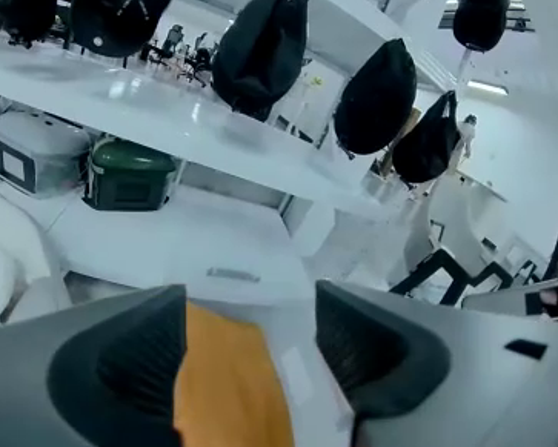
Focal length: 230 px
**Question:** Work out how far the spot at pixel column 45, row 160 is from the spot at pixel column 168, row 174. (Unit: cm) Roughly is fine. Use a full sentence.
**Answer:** Going straight from the spot at pixel column 45, row 160 to the spot at pixel column 168, row 174 covers 42 cm.

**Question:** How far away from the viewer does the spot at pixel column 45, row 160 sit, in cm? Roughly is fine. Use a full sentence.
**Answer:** The spot at pixel column 45, row 160 is at a depth of 49 cm.

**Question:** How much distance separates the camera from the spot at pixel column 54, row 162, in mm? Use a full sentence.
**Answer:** The range from the camera to the spot at pixel column 54, row 162 is 530 mm.

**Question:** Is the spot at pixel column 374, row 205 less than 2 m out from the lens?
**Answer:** yes

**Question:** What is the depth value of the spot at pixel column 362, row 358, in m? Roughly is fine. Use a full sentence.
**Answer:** The distance from the camera to the spot at pixel column 362, row 358 is 0.08 m.

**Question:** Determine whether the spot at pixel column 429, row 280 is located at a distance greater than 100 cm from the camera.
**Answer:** no

